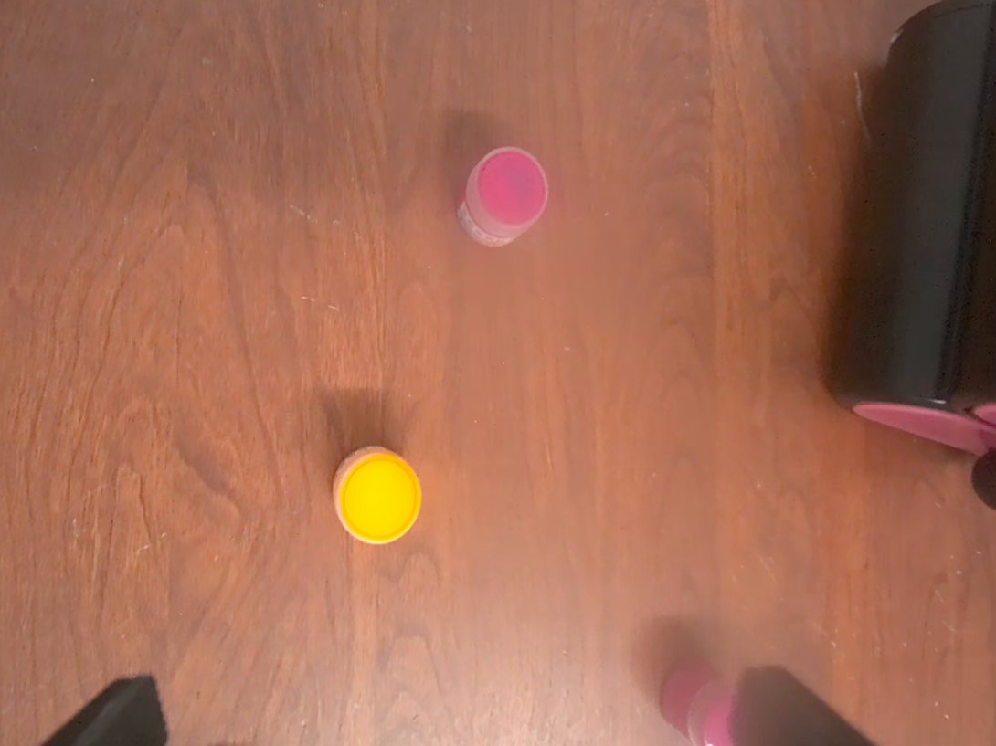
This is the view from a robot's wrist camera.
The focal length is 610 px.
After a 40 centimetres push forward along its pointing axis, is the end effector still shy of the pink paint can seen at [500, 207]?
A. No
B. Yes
A
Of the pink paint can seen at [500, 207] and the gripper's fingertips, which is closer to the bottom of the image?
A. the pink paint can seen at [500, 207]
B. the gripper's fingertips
B
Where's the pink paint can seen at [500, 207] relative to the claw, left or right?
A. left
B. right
B
